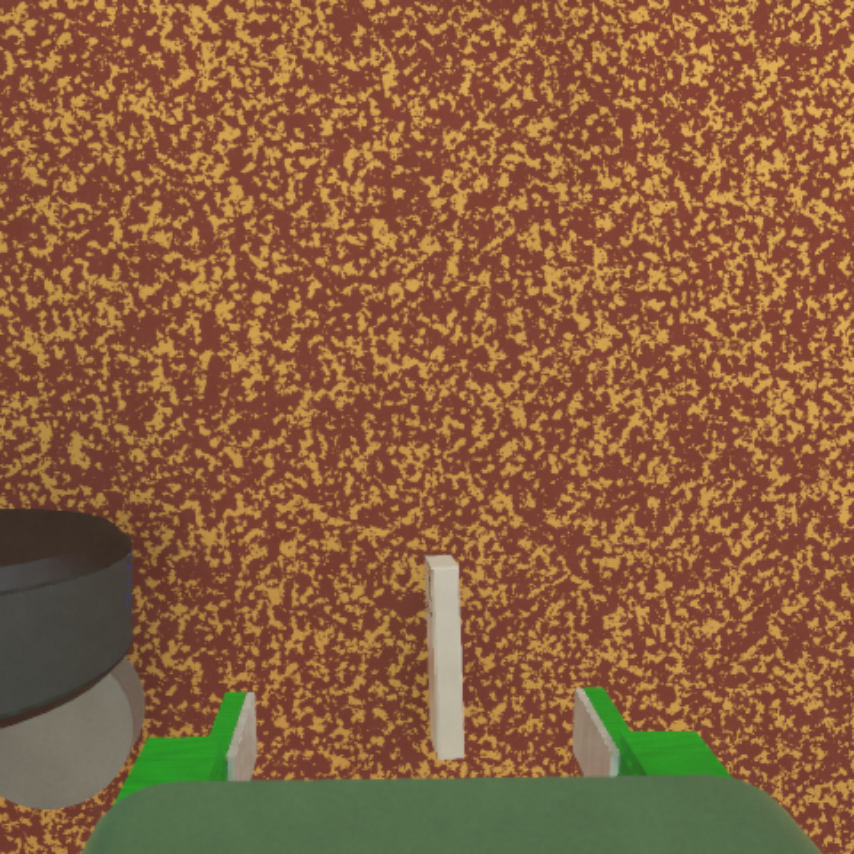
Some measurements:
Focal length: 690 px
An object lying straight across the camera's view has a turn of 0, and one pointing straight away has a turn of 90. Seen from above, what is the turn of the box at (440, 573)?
88 degrees.

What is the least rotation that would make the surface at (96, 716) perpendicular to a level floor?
90 degrees.

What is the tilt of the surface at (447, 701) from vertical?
88 degrees.

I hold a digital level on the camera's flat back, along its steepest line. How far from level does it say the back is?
9 degrees.

